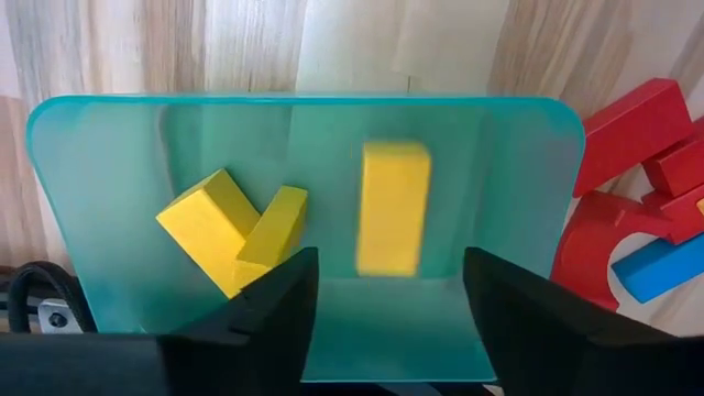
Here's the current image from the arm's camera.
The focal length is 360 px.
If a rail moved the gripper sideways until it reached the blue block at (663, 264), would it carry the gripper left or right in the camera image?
right
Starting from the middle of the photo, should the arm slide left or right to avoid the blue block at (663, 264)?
left
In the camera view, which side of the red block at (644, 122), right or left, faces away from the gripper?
right
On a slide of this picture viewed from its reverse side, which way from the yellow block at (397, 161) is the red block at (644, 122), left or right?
left
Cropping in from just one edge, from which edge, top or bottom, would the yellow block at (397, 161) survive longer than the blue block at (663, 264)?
bottom
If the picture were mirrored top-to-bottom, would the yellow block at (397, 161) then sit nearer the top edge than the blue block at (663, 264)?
no
